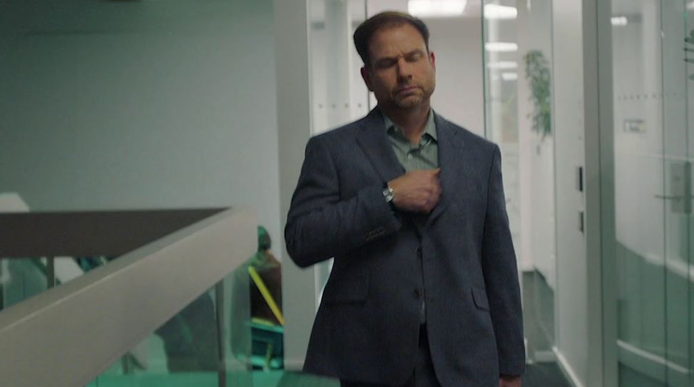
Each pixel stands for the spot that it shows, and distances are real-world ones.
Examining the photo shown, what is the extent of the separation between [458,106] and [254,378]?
2449 millimetres

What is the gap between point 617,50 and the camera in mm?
3982

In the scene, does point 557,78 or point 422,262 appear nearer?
point 422,262

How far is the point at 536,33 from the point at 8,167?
272 inches

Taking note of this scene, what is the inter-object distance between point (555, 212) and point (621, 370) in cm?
125

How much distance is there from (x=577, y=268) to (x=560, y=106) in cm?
95

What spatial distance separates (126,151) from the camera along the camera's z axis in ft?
33.2

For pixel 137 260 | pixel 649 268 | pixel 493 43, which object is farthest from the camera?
pixel 493 43

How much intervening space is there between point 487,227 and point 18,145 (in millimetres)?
9165

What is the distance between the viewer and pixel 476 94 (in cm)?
630

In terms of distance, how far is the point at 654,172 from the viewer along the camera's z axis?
343cm

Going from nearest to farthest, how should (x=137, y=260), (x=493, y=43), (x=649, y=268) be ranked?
(x=137, y=260) → (x=649, y=268) → (x=493, y=43)

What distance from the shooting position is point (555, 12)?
5.03m

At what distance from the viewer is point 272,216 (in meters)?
10.1

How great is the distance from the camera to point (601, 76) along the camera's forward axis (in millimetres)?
4317

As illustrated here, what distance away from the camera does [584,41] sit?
434 cm

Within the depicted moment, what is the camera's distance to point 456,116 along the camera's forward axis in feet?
22.3

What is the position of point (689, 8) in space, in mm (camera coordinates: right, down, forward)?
(1142, -615, 2868)

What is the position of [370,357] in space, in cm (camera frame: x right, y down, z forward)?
(5, 33, 182)

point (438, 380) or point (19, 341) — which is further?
point (438, 380)

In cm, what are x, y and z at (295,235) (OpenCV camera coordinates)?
(-11, 9, 186)

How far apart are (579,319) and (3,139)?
7.54 meters

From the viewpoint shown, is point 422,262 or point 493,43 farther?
point 493,43
